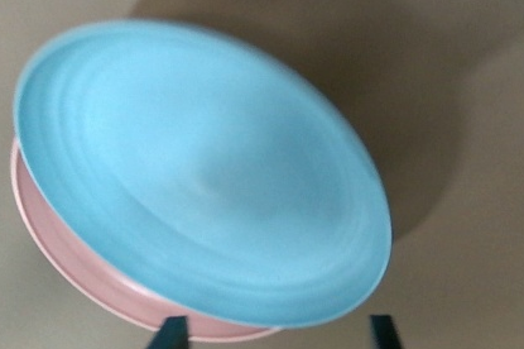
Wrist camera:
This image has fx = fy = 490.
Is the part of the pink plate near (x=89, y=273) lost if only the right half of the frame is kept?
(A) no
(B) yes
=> (B) yes
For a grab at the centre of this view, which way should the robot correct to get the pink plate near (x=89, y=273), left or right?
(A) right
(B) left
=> (B) left
